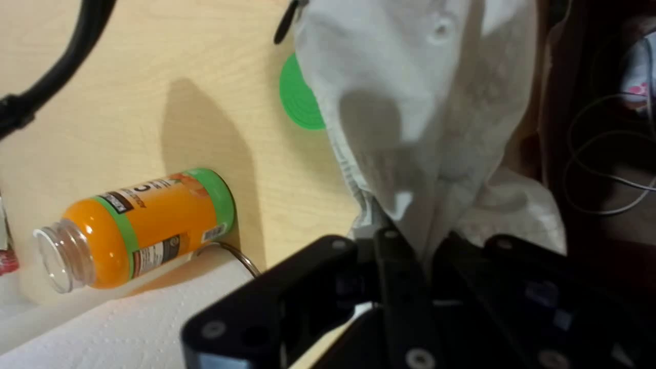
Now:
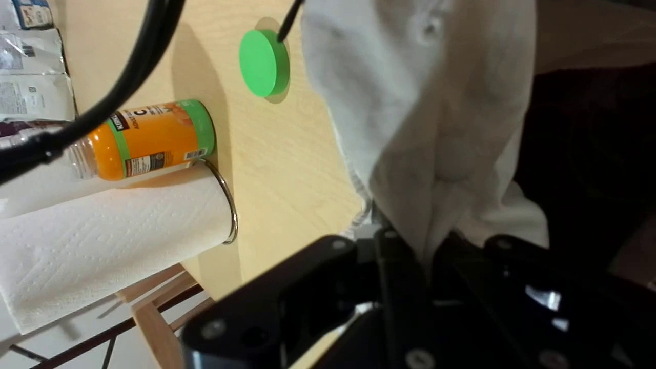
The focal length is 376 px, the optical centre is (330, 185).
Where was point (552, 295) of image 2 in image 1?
moved
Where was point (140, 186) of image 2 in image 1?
[148, 289]
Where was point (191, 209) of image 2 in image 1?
hidden
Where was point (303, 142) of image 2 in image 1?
hidden
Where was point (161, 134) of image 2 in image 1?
[174, 211]
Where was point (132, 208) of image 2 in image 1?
[146, 320]
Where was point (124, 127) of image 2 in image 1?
[126, 208]
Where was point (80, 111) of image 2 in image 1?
[15, 234]
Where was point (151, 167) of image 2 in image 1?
[164, 258]
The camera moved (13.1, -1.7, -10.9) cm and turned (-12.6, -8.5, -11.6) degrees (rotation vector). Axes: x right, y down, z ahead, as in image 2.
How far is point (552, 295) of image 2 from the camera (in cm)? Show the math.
In image 1: it moved, so can't triangulate
Depth ≈ 10.8 cm
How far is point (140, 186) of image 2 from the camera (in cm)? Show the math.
In image 1: (148, 289)
Lens distortion: small
With the camera's turn undone = (148, 289) rotated by (12.6, 8.5, 11.6) degrees = (209, 171)
Disparity in x = 209 - 140 = 69 px
Pixels from centre = 209 - 330 = -121 px
Depth = (focal length * move right - pixels from centre * move ahead) / disparity = (376 * 13.1 - (-121) * (-10.9)) / 69 = (4925.6 - 1318.9) / 69 = 3606.7 / 69 = 52.3 cm
